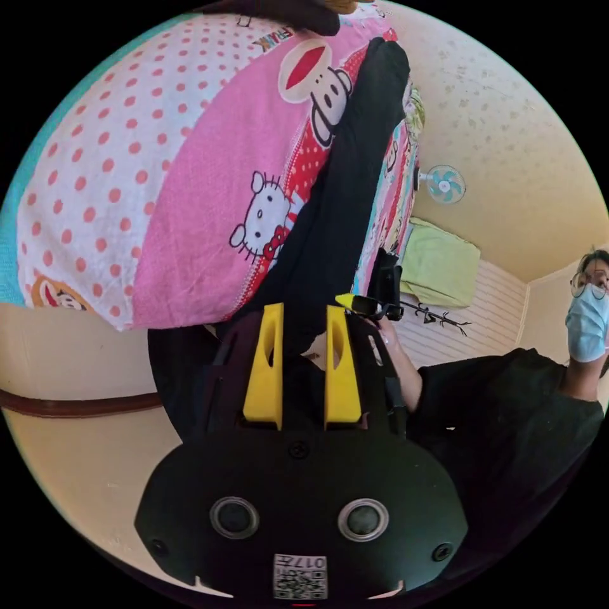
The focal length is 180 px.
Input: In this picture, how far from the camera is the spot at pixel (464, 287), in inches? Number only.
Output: 65.4
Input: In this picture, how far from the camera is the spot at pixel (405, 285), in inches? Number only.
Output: 79.3
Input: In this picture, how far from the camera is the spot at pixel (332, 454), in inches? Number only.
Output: 1.7
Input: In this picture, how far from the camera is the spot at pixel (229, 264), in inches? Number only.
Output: 5.7
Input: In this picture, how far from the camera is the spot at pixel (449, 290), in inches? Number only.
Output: 68.3
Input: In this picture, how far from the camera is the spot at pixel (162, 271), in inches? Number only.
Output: 3.8
